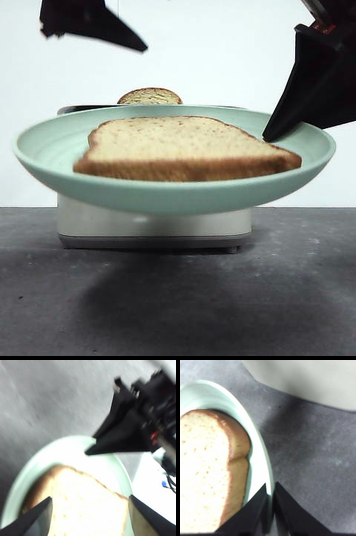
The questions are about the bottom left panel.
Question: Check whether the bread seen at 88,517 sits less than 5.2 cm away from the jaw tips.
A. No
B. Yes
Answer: A. No

